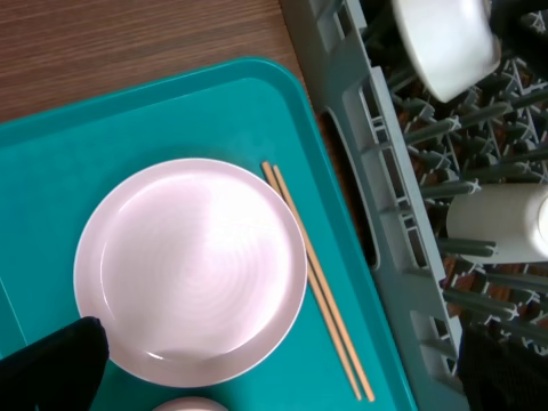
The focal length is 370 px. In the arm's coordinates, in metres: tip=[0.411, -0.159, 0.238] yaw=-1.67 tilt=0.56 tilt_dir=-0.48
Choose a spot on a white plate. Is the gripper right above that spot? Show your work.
White plate: at (190, 279)
Where the gripper would land: (219, 261)
Error right in the image ~ -0.025 m
Error up in the image ~ -0.015 m
Image right, in the arm's axes = (cos(yaw), sin(yaw)) = (cos(-1.67), sin(-1.67)) = (-0.099, -0.995)
Image up, in the arm's axes = (-sin(yaw), cos(yaw)) = (0.995, -0.099)
Move = error right * image right + error up * image up = -0.025 * (-0.099, -0.995) + (-0.015) * (0.995, -0.099) = (-0.012, 0.026) m
Target = tip + move = (0.411, -0.159) + (-0.012, 0.026) = (0.399, -0.133) m
Distance to move = sqrt((-0.012)**2 + 0.026**2) = 0.029 m
Lined up (within 0.02 m)? 0.029 >= 0.02, so no
